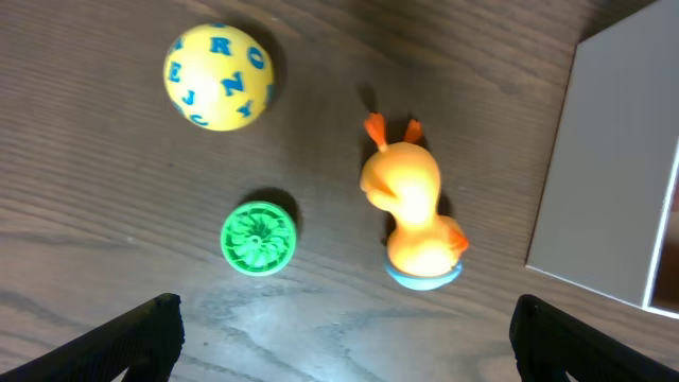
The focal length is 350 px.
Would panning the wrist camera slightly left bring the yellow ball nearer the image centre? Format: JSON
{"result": "yes"}
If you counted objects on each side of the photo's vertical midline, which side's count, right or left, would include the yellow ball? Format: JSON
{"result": "left"}
